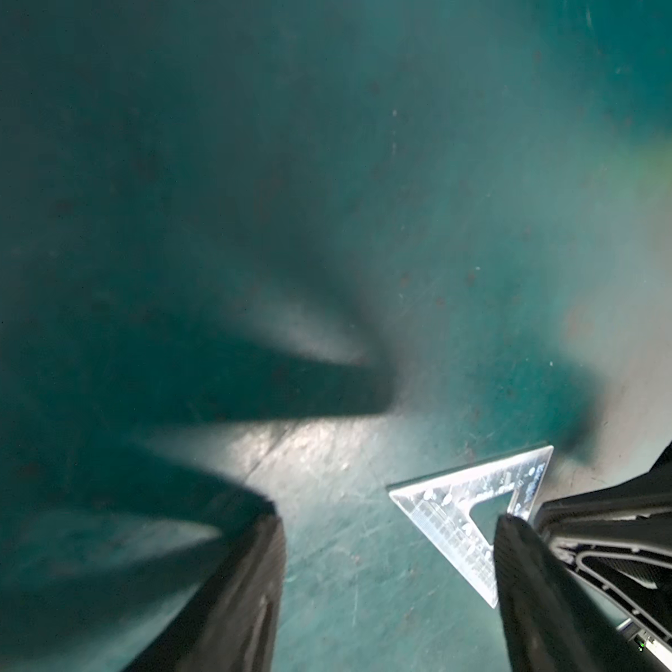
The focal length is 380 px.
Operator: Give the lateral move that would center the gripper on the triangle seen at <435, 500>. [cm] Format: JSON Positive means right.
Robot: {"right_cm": 1.5}
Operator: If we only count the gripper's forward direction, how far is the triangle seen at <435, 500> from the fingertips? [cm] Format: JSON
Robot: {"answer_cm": 2.9}
